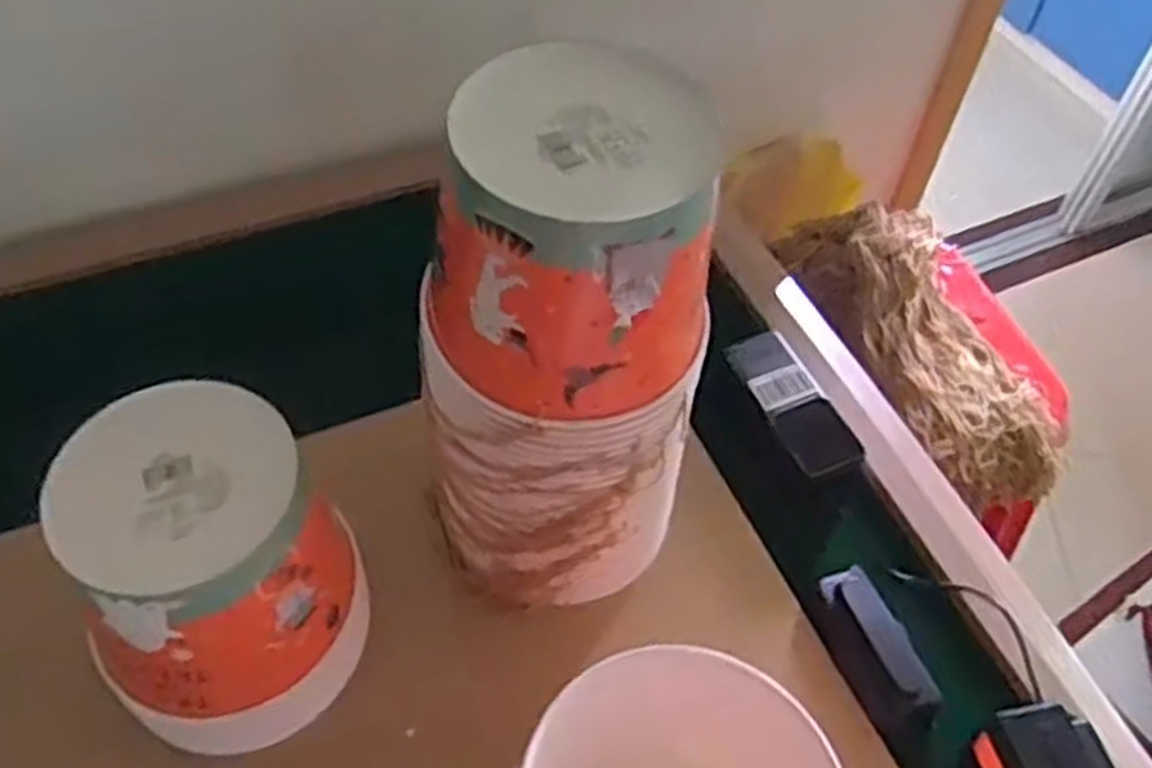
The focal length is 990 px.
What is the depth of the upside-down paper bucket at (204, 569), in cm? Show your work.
Edge pixels: (135, 391), (277, 744)
Real size ≈ 22.3 cm
Size in pixels = sqrt((277 - 135)^2 + (744 - 391)^2) = 380 px
Depth = focal length * real size / size in pixels = 990 * 22.3 / 380 = 58.1 cm
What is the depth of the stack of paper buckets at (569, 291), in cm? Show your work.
Edge pixels: (584, 42), (544, 603)
Real size ≈ 32.5 cm
Size in pixels = sqrt((584 - 544)^2 + (603 - 42)^2) = 562 px
Depth = focal length * real size / size in pixels = 990 * 32.5 / 562 = 57.3 cm
